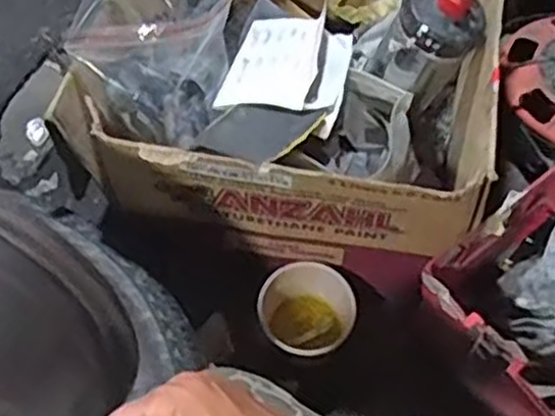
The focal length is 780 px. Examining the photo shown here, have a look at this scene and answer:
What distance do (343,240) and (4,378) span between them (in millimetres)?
366

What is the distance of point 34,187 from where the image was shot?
0.906 metres

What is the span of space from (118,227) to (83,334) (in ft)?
0.961

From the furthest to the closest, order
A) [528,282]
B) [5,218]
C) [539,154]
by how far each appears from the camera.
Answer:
[539,154] > [528,282] > [5,218]

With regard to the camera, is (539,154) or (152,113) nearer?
(152,113)

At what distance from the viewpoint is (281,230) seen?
0.758 meters

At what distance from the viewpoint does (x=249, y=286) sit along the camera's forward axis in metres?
0.856

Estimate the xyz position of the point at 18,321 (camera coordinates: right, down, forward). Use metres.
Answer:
(-0.161, 0.071, 0.492)

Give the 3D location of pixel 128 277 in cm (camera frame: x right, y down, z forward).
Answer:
(-13.6, 6.3, 71.4)

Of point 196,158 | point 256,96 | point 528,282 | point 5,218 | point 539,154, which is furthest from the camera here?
point 539,154

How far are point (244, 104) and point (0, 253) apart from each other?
0.285 metres

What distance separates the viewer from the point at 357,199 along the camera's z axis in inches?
26.42

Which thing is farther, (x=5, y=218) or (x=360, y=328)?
(x=360, y=328)

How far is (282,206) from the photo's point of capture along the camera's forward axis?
2.359 feet

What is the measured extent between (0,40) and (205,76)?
0.402 m

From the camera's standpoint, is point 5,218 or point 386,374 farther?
point 386,374

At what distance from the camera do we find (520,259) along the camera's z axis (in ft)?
2.754

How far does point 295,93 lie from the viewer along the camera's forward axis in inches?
27.85

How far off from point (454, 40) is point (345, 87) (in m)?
0.124

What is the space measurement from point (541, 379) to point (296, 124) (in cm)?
35.5

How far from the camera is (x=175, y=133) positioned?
2.355 ft

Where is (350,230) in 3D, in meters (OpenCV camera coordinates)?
(0.069, 0.021, 0.741)

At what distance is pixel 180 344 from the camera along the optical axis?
692 mm
